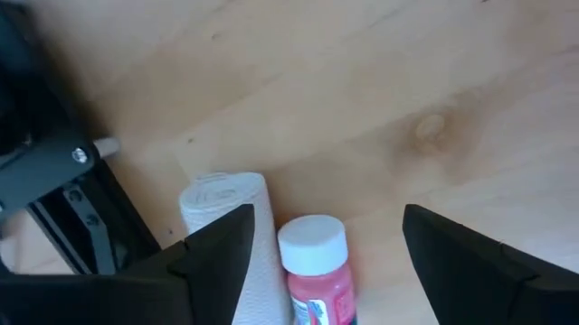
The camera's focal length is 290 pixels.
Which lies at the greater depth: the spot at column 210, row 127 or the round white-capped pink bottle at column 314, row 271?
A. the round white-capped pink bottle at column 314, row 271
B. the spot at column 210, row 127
B
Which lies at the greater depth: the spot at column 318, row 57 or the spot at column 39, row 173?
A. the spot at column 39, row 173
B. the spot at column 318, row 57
A
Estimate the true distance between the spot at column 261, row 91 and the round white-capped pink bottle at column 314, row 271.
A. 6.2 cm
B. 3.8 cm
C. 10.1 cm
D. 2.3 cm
C
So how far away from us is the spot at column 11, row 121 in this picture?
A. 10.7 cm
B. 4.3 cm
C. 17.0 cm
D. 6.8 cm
C
